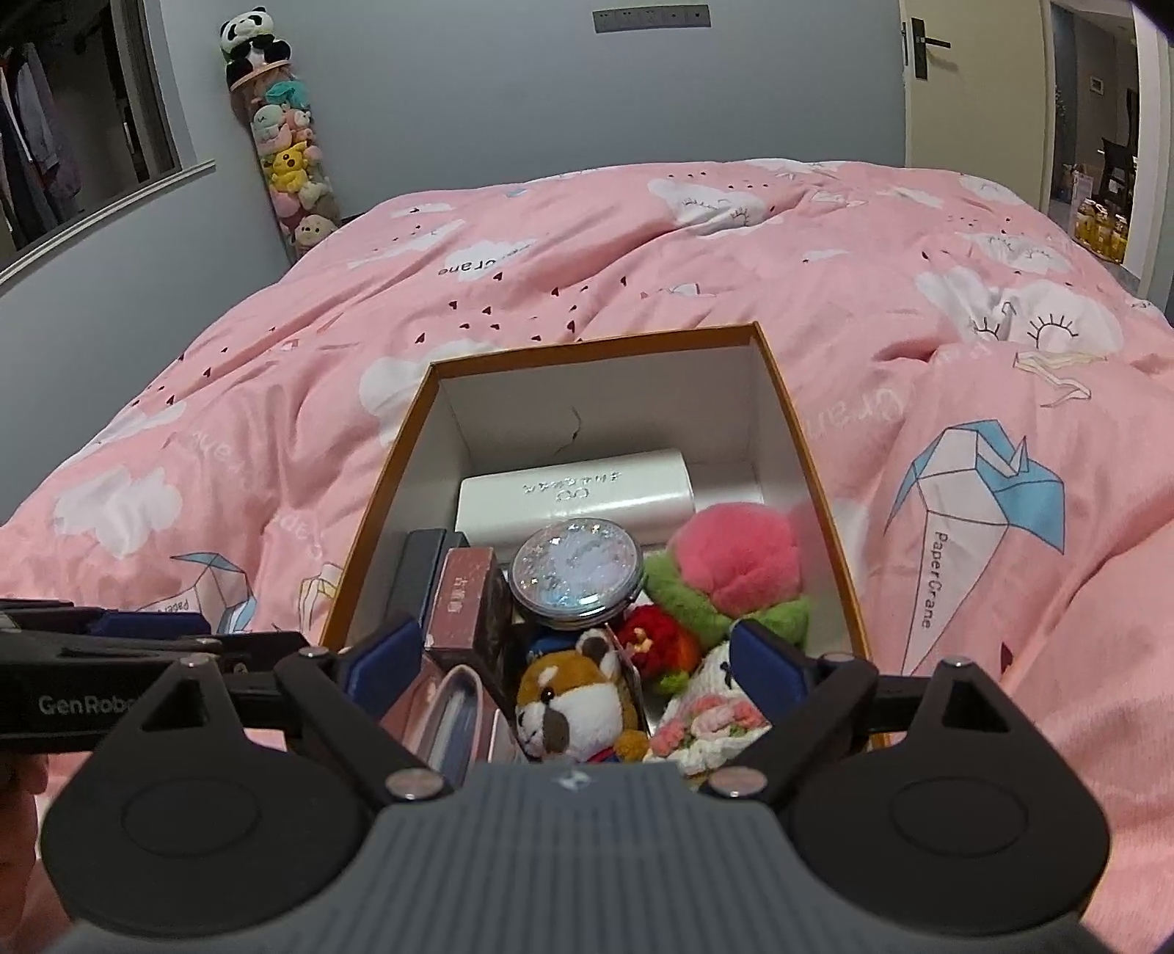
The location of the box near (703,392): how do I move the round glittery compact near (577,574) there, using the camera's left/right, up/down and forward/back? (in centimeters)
Right: 8.5 cm, up: 10.9 cm, forward: 8.0 cm
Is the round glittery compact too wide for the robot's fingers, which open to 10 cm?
No
